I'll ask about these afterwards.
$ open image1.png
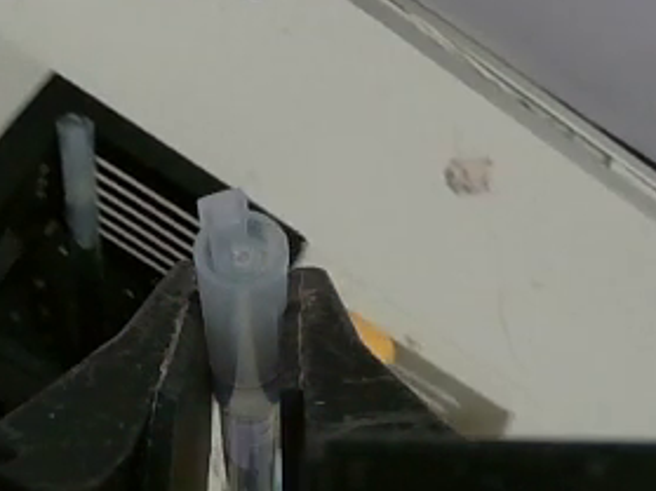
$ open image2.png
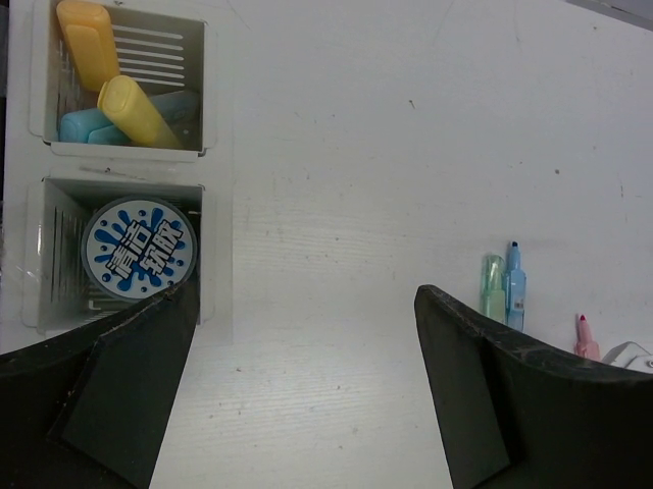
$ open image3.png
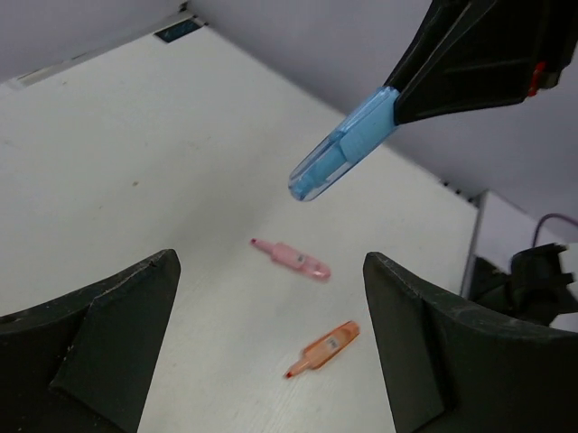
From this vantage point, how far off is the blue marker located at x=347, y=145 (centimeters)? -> 19.0 centimetres
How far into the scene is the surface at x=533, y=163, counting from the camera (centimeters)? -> 64.9 centimetres
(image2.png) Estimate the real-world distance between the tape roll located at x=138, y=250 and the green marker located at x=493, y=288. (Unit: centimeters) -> 34.9 centimetres
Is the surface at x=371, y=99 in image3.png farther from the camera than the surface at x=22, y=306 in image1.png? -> no
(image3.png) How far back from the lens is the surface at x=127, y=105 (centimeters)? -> 54.0 centimetres
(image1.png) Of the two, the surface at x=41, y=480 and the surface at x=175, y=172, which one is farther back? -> the surface at x=175, y=172
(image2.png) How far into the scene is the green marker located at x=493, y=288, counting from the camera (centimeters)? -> 42.2 centimetres
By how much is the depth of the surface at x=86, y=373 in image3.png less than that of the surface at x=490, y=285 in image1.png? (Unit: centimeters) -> 41.2 centimetres
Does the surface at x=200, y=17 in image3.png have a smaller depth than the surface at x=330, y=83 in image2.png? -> no
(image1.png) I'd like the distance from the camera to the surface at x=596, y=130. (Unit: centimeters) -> 57.0 centimetres
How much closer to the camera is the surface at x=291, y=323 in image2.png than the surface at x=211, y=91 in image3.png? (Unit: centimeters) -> 25.7 centimetres
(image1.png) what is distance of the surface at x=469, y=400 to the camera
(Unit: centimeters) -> 32.7 centimetres
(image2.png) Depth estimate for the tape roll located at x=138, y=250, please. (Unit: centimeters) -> 23.5 centimetres
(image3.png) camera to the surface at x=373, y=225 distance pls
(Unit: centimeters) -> 57.4 centimetres
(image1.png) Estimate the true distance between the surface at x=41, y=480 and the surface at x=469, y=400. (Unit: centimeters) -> 27.2 centimetres
